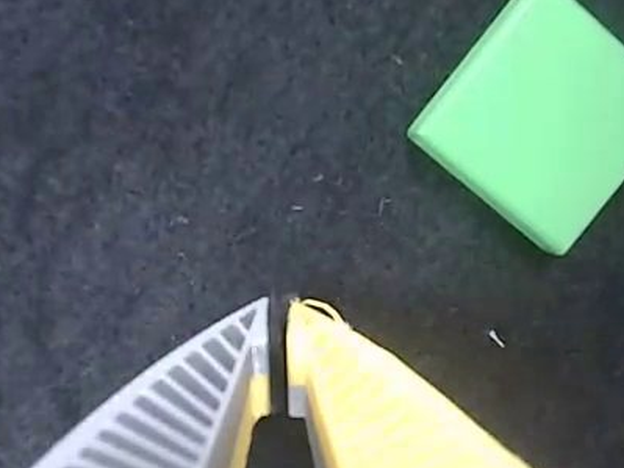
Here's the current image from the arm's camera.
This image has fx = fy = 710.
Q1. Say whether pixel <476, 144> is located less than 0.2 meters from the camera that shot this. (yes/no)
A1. Yes

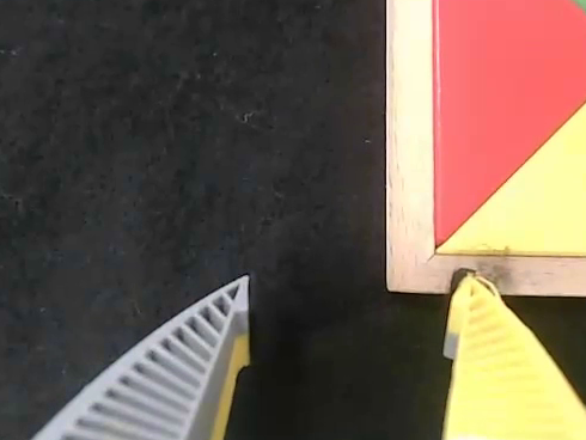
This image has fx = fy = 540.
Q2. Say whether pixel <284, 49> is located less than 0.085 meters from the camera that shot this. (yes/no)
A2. No

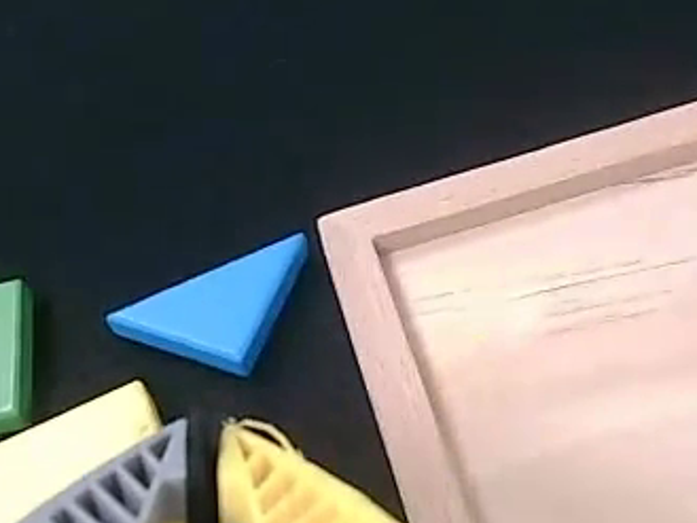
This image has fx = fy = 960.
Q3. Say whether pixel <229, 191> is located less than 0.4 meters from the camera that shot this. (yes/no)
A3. Yes

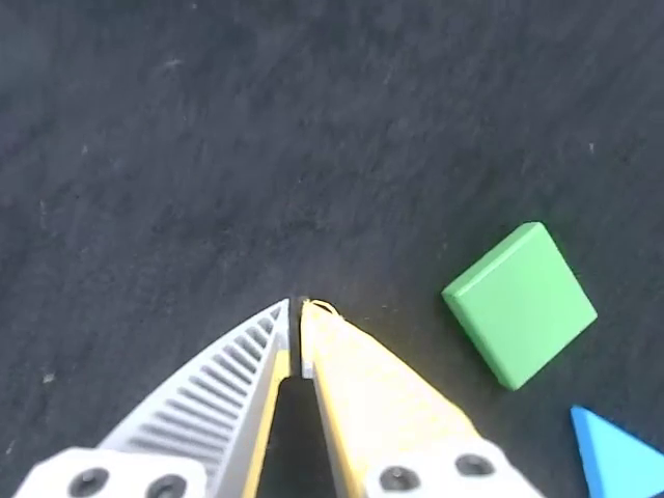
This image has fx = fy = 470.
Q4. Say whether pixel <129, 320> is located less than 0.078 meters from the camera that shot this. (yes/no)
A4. No

